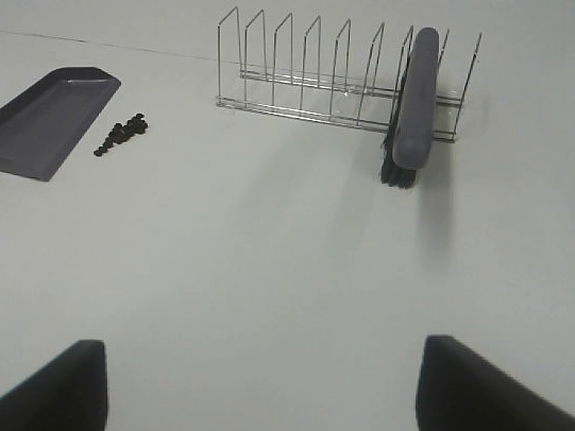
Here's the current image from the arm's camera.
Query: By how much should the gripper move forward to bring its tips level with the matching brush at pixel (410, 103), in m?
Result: roughly 0.347m
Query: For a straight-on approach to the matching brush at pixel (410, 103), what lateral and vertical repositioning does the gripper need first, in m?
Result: right by 0.131m, up by 0.018m
